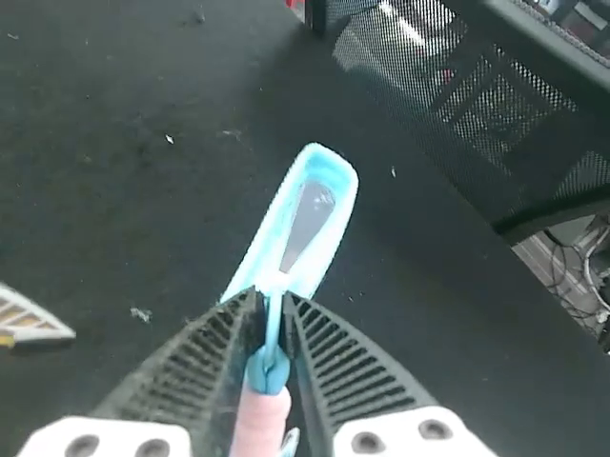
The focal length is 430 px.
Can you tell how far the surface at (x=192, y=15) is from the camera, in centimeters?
Roughly 52.1 cm from the viewpoint.
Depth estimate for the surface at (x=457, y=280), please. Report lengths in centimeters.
Somewhere near 44.0 cm.
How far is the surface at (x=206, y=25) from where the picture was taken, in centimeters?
The depth is 51.9 cm.
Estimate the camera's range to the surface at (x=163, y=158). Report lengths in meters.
0.414 m, roughly.
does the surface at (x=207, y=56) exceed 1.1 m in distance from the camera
no
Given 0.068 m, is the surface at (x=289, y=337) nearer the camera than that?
no
